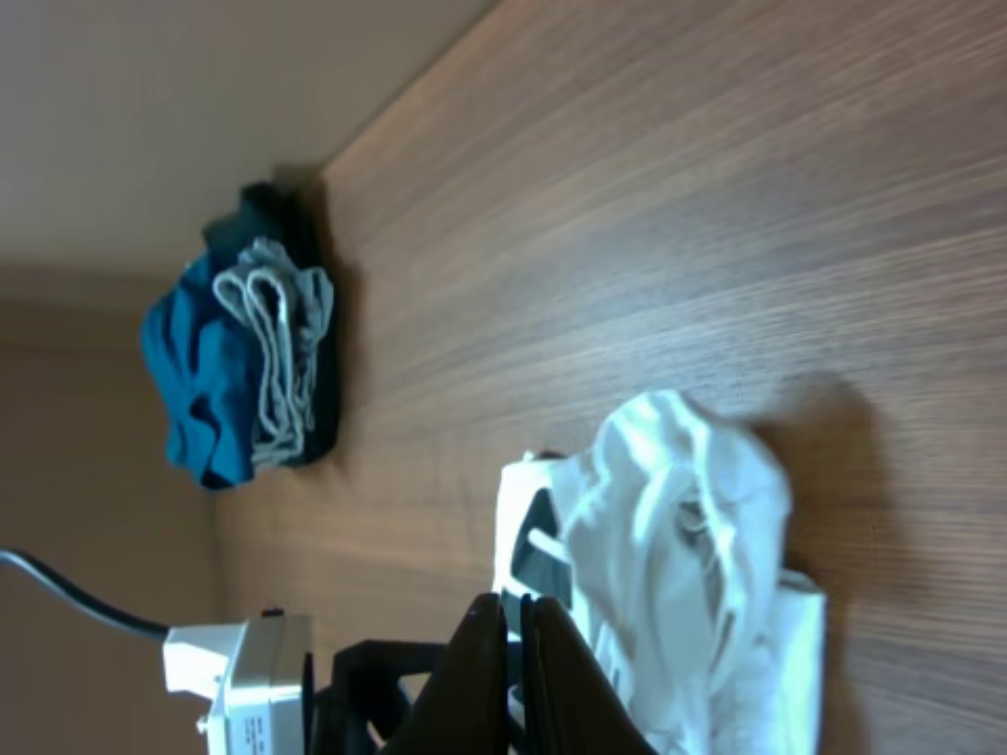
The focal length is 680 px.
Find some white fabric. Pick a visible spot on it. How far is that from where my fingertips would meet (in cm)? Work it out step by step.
Where the fingertips would meet: pixel (527, 625), depth ≈ 9.5 cm
White fabric: pixel (271, 294), depth ≈ 60.9 cm
Forward = object depth − fingertip depth = 60.9 − 9.5 = 51.4 cm
Right of the fingertips ≈ -23.0 cm
Down from the fingertips ≈ -10.7 cm
Total distance = √(forward² + right² + down²) = √(51.4² + (-23.0)² + (-10.7)²) = 57.3 cm
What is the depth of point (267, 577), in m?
0.806
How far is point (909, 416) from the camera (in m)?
0.259
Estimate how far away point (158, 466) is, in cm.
96.1
